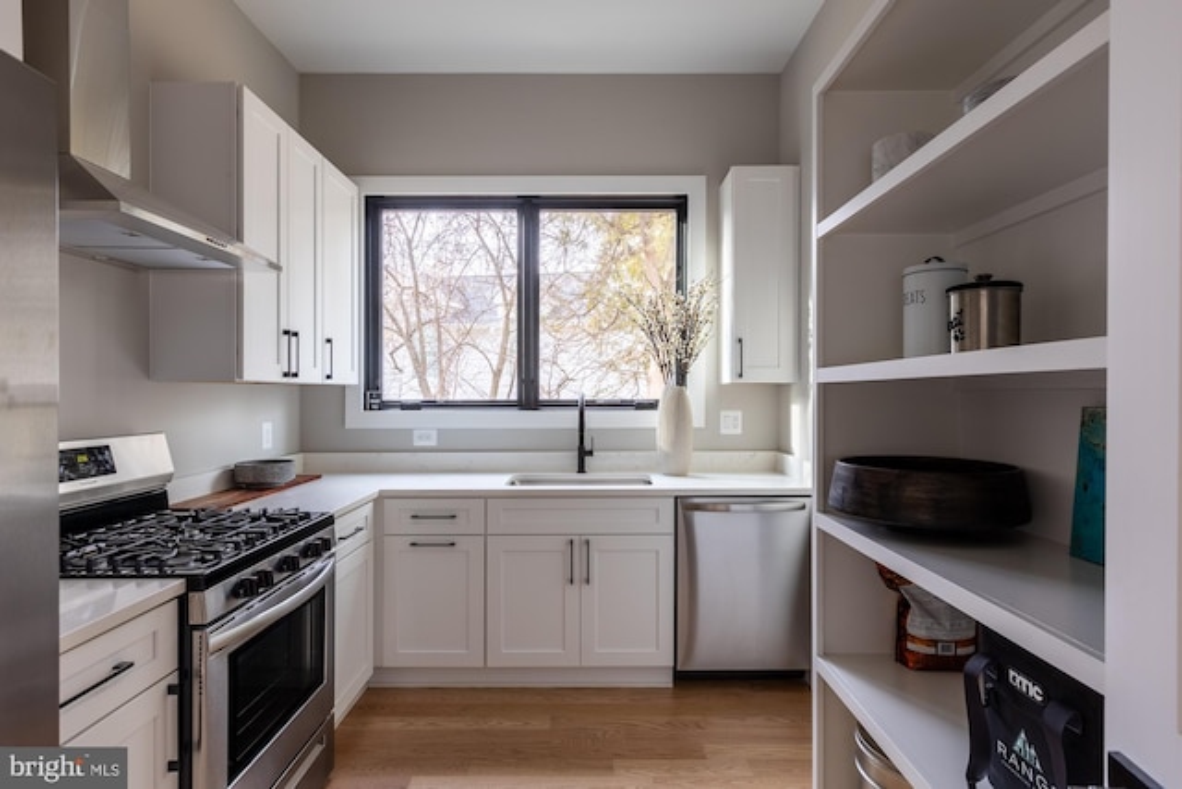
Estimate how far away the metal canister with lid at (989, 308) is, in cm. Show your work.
Opposite edges: (985, 273), (985, 349)
Real span ≈ 12.2 cm
Span in the image = 349 − 273 = 76 px
Focal length ≈ 640 px
Depth = focal length × real span / span in the image = 640 × 12.2 / 76 = 102.7 cm
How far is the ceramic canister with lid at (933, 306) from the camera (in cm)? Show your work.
Opposite edges: (935, 255), (935, 355)
Real span ≈ 18.8 cm
Span in the image = 355 − 255 = 100 px
Depth = focal length × real span / span in the image = 640 × 18.8 / 100 = 120.3 cm
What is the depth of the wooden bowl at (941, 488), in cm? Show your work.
Opposite edges: (829, 486), (1031, 501)
Real span ≈ 36.5 cm
Span in the image = √((1031 − 829)² + (501 − 486)²) = 203 px
Depth = focal length × real span / span in the image = 640 × 36.5 / 203 = 115.1 cm
